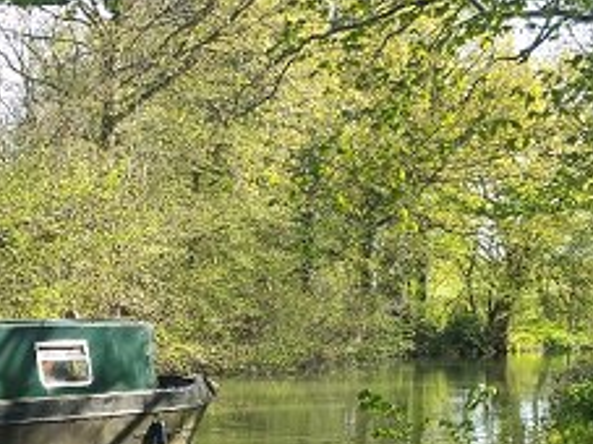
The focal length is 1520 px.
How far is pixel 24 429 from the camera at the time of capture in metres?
18.4

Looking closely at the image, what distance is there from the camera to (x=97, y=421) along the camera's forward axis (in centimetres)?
1924

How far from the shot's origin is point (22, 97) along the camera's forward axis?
26.4m

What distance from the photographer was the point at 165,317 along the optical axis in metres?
27.1

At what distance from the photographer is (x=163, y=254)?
86.7ft

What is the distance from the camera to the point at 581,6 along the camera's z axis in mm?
8337

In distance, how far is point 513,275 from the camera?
141ft

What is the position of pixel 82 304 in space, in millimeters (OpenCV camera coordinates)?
(-3516, 1346, 24767)

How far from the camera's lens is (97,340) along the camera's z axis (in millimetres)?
19848

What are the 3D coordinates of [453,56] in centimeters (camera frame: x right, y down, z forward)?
(80, -86, 812)

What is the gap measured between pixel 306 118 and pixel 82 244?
14.0ft

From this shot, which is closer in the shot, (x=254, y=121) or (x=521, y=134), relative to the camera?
(x=521, y=134)

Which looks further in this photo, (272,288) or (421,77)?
(272,288)

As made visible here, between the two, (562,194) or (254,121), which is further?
(254,121)

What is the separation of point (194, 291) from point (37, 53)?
5998mm

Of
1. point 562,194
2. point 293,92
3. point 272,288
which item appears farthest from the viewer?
point 272,288

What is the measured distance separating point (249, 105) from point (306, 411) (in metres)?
17.4

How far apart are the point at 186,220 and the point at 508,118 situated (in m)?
19.2

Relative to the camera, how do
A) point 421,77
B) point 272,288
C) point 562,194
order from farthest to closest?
1. point 272,288
2. point 562,194
3. point 421,77

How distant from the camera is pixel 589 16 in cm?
850

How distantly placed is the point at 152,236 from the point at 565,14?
708 inches

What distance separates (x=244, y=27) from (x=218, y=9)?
1821mm

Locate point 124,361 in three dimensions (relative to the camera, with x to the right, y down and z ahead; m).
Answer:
(-2.30, 1.86, 20.16)
